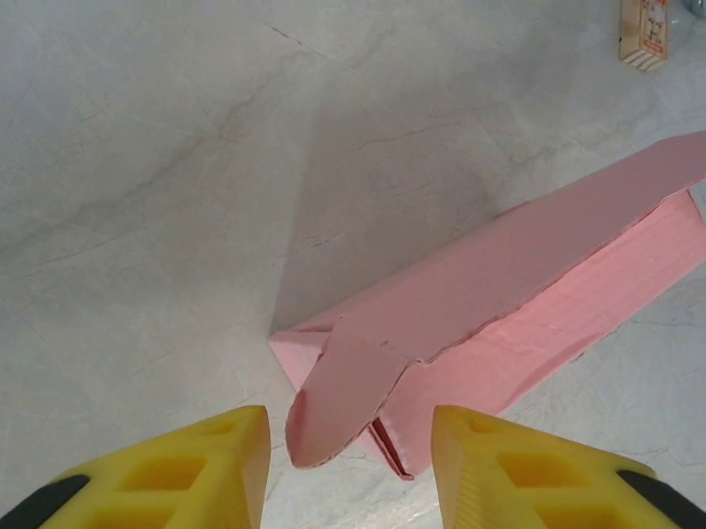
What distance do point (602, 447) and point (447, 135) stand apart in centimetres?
21.0

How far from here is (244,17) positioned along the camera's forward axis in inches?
8.81

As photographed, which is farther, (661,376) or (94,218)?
(661,376)

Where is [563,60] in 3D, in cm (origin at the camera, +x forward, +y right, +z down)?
(29.4, 14.8, -14.1)

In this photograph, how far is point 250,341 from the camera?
0.664 ft

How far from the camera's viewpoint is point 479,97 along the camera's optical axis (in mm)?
266

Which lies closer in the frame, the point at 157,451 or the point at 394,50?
the point at 157,451

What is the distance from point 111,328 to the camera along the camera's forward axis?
18.5cm

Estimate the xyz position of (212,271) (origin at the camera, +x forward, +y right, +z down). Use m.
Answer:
(0.201, -0.062, 0.003)

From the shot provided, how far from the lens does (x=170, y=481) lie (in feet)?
0.24

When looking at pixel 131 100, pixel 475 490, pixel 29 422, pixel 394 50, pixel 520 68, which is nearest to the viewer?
pixel 475 490

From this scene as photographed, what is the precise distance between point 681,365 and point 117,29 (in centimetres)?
38.9

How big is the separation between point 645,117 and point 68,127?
366mm

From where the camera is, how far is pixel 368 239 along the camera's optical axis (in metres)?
0.23

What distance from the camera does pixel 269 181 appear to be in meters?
0.22

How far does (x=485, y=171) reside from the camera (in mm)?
259

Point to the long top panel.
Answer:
[496, 297]

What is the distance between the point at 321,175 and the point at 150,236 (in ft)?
0.29
